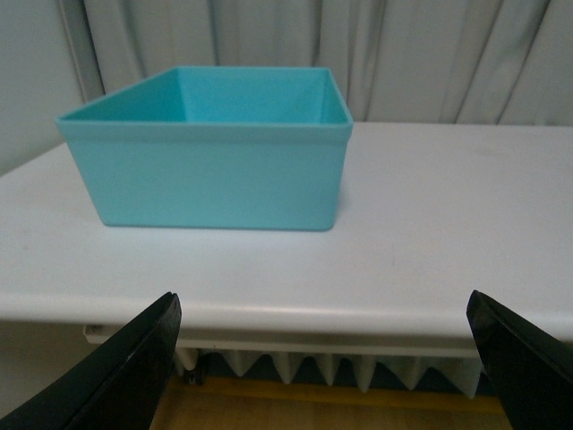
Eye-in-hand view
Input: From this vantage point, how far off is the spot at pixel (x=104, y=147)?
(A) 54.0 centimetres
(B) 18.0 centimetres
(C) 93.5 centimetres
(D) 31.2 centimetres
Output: D
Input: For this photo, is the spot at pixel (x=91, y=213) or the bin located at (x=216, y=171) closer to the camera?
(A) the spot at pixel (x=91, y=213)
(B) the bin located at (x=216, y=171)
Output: B
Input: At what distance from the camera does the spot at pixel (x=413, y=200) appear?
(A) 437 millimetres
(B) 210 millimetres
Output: A
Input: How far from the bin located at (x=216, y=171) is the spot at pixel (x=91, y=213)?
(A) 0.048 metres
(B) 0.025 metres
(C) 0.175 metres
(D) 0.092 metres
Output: C
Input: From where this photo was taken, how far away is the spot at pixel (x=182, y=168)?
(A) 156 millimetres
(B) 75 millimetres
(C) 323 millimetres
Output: C
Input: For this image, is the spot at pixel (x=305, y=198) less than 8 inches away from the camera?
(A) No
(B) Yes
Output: A
